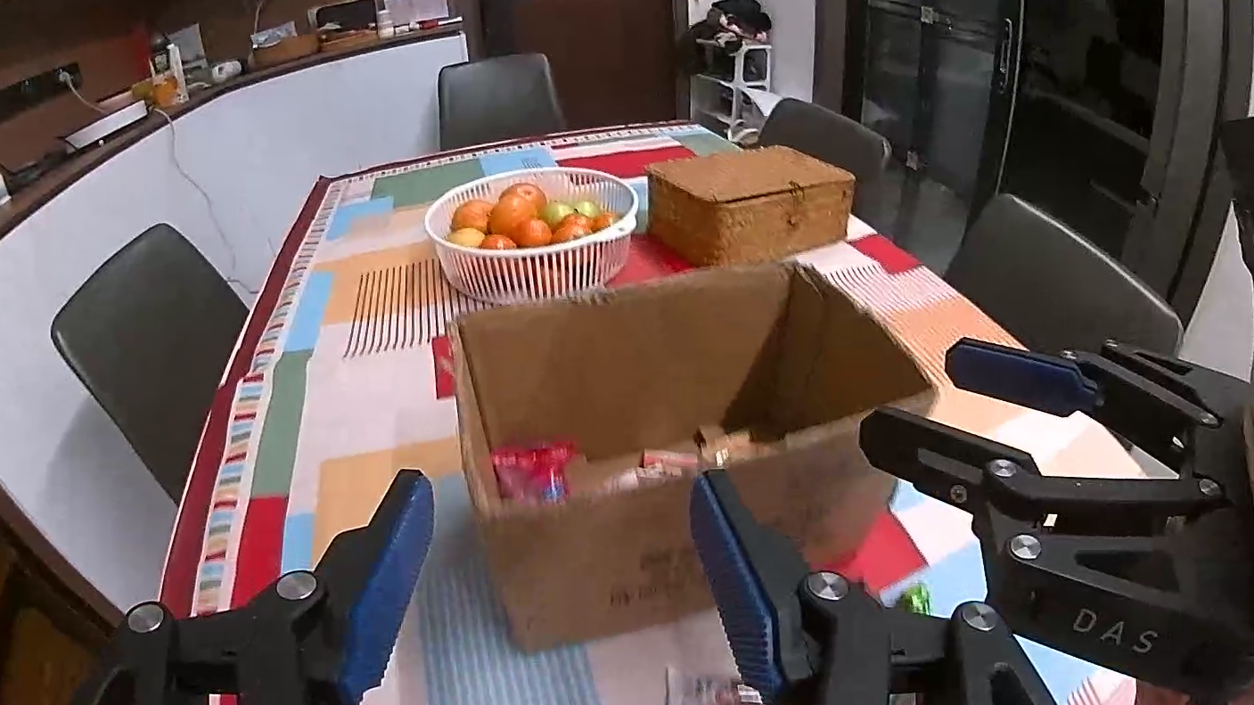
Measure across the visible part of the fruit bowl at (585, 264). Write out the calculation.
True size ≈ 22.0 cm
Edge pixels: (435, 246), (636, 221)
Size in the image = √((636 - 435)² + (246 - 221)²) = 203 px
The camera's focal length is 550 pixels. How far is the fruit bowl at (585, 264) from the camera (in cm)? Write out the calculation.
Distance = focal length × true size / size in the image = 550 × 22.0 / 203 = 59.6 cm
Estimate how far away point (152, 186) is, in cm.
107.5
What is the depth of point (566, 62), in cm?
226.6
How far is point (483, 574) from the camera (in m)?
0.343
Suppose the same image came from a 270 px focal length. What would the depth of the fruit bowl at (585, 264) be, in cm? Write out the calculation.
Distance = focal length × true size / size in the image = 270 × 22.0 / 203 = 29.3 cm
